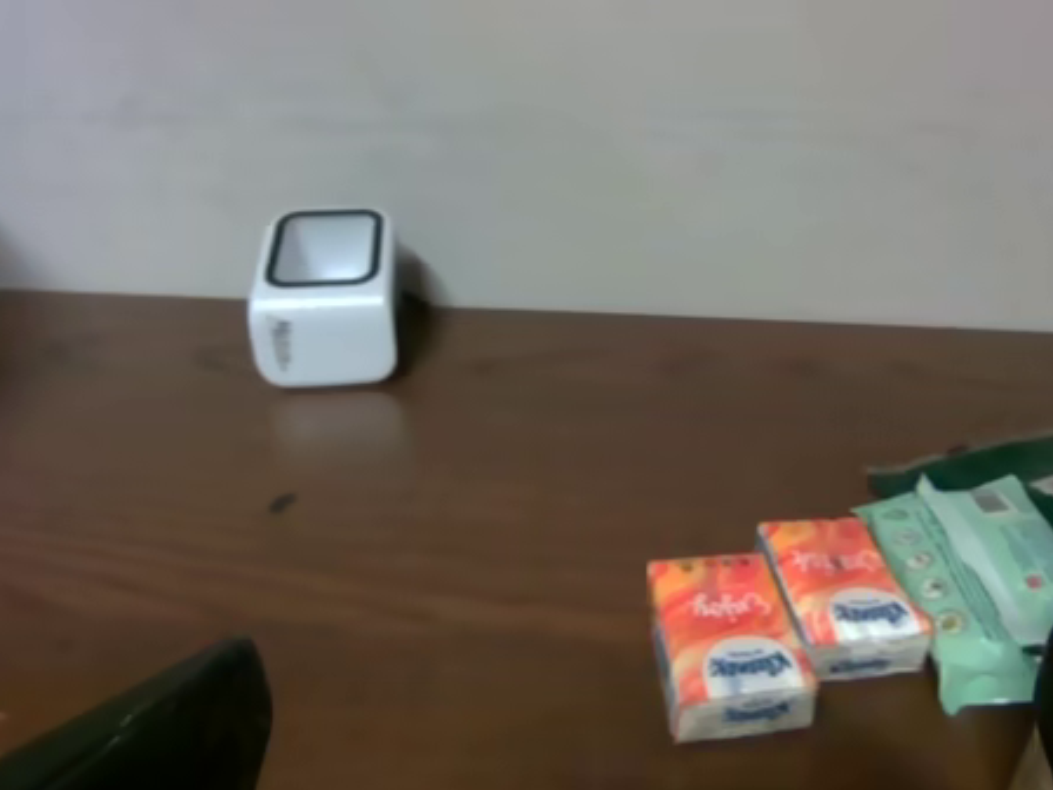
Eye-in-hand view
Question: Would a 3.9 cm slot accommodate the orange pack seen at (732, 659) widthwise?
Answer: no

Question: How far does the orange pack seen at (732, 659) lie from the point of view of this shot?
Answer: approximately 28.1 cm

